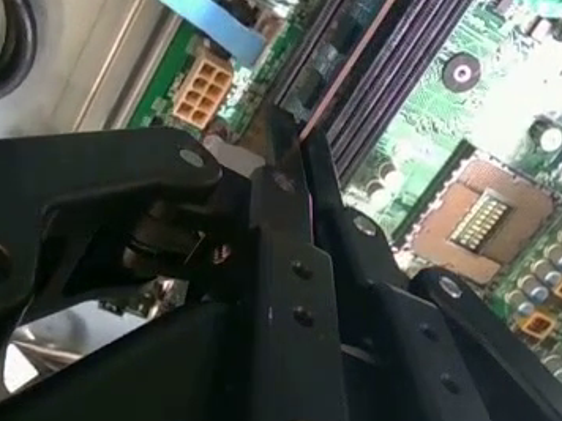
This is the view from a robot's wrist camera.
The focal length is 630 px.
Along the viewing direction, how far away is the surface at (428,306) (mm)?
100 millimeters.
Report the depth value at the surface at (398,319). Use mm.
92 millimeters.
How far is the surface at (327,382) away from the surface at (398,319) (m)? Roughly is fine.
0.02 meters.
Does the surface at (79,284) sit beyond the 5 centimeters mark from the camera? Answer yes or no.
Yes.
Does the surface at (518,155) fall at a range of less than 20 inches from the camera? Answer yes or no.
Yes.
